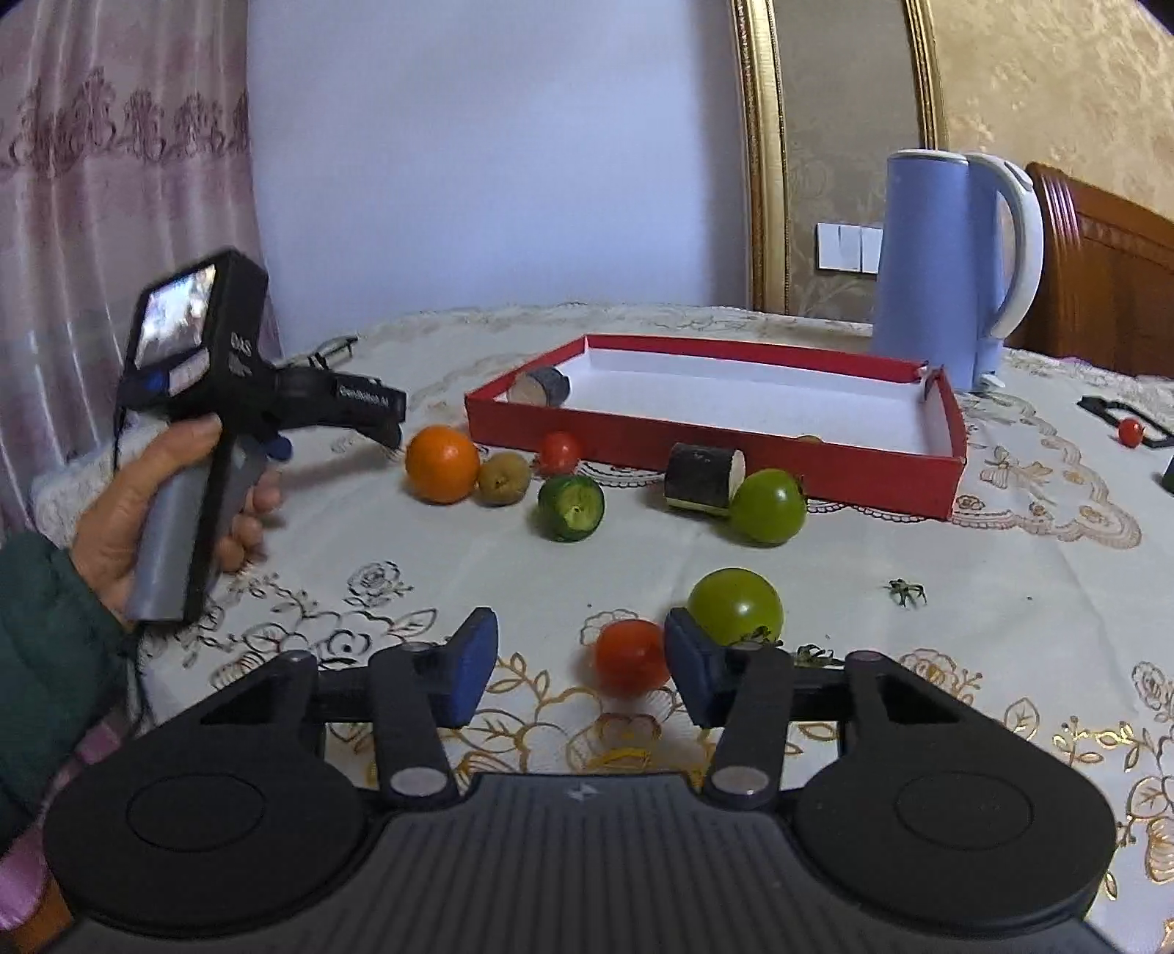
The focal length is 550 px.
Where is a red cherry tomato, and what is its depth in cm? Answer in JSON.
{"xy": [629, 647], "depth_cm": 17.3}
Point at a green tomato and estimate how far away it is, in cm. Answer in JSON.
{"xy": [768, 508], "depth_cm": 23.7}
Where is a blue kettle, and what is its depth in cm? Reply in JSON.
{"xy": [943, 310], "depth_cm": 40.7}
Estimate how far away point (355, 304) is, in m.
1.244
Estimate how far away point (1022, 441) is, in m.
0.321
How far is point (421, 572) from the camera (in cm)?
24.9
